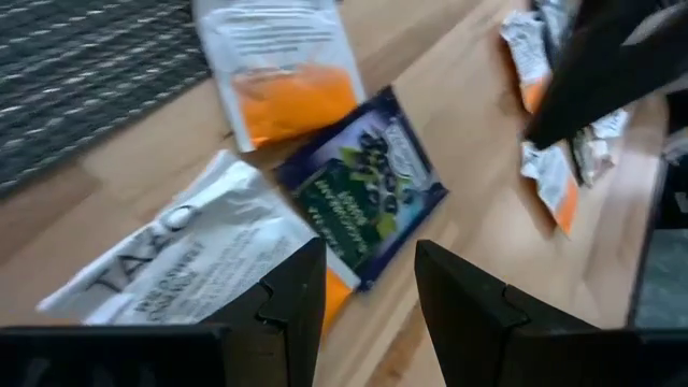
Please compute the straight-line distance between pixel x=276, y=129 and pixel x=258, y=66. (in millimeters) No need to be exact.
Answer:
Around 24 mm.
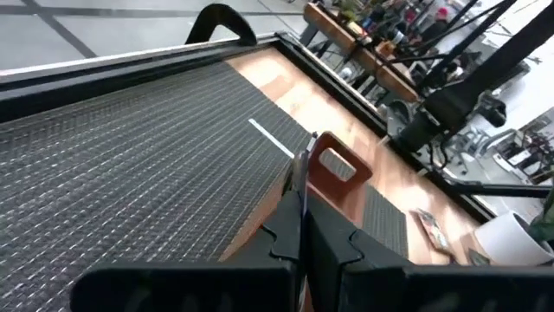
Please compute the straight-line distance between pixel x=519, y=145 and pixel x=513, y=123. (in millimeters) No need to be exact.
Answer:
Around 361 mm.
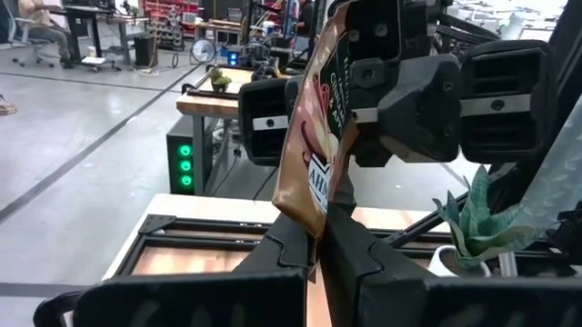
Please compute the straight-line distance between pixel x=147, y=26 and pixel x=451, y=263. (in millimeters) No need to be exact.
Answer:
Around 5886 mm.
